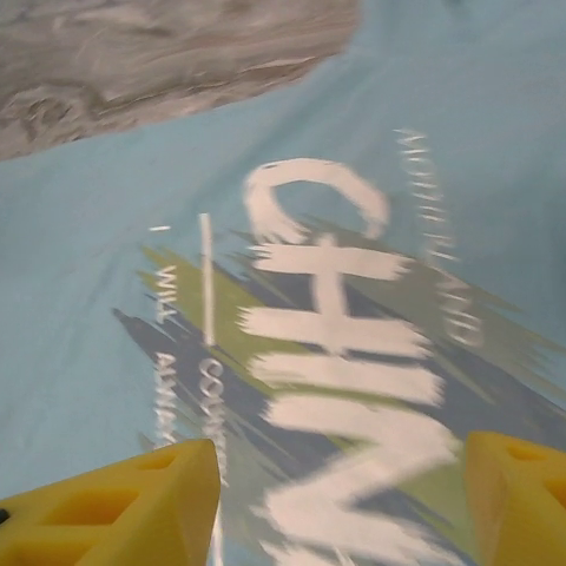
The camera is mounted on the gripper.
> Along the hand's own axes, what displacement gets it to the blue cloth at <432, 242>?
Right 0.061m / down 0.028m / forward 0.203m
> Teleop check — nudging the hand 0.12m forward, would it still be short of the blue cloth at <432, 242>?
Yes
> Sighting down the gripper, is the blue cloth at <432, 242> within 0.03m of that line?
No
